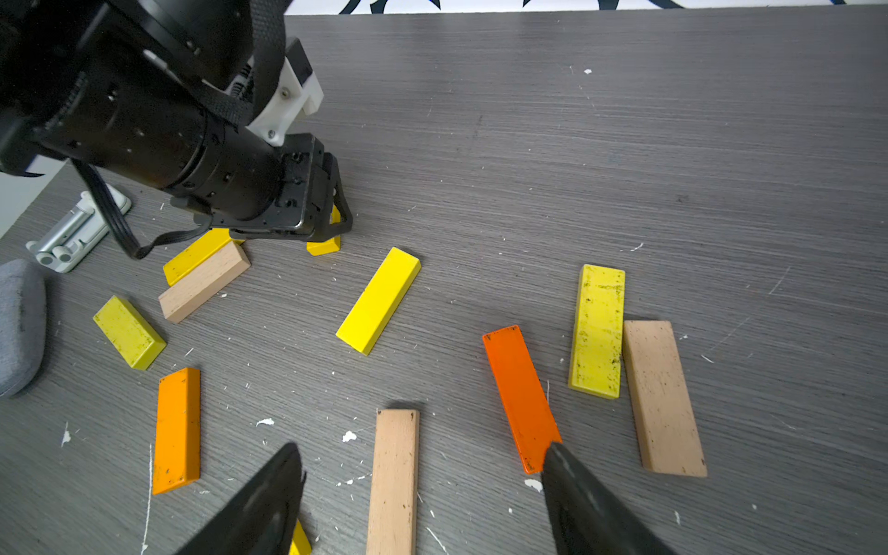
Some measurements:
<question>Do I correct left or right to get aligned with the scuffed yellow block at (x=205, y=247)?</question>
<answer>Left</answer>
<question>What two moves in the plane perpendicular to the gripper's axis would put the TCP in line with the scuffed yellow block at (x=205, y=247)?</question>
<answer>Left by 24.4 centimetres, then down by 3.2 centimetres</answer>
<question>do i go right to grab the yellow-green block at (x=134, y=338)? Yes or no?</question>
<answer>No</answer>
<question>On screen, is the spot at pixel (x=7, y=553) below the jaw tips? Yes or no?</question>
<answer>Yes</answer>
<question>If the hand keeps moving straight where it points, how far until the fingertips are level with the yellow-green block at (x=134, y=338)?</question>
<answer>18.7 centimetres</answer>
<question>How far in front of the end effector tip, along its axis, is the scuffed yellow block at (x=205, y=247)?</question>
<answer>24.9 centimetres</answer>
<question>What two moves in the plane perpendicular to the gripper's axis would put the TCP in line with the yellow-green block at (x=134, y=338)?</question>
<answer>Left by 29.5 centimetres, then down by 9.8 centimetres</answer>
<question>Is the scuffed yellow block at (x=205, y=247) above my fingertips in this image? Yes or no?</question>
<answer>Yes</answer>
